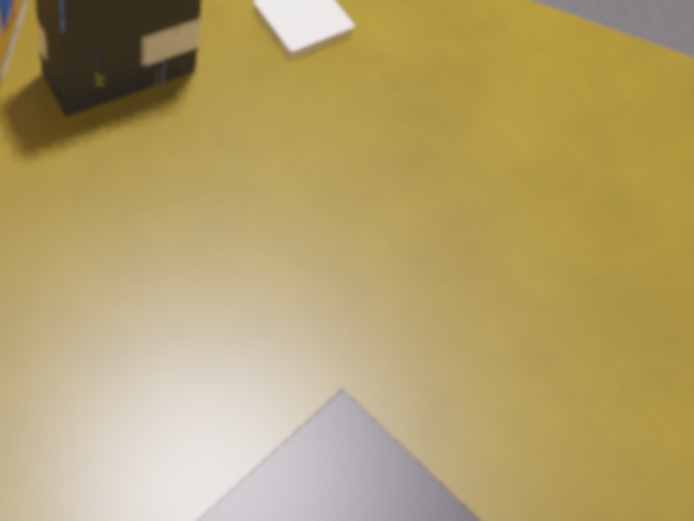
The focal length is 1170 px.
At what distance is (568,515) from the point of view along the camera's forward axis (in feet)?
2.02

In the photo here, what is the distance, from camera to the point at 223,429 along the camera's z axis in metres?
0.61

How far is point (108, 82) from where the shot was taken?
2.247ft

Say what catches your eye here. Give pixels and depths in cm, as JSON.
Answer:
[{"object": "tile", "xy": [303, 18], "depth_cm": 74.9}]

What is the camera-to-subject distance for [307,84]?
734 millimetres
